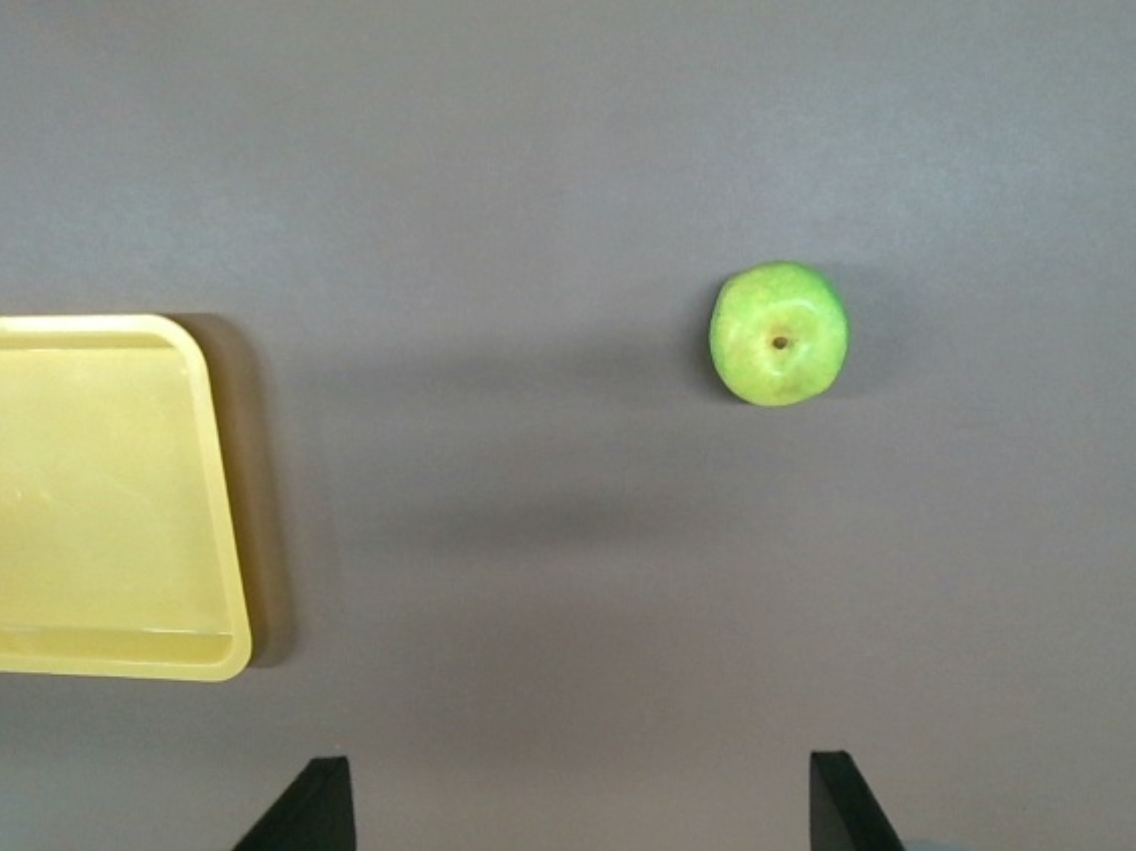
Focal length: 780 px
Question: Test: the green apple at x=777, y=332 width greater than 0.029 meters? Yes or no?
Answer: Yes

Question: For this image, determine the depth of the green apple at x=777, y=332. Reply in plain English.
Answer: Measured from the camera, the green apple at x=777, y=332 is 0.409 meters away.

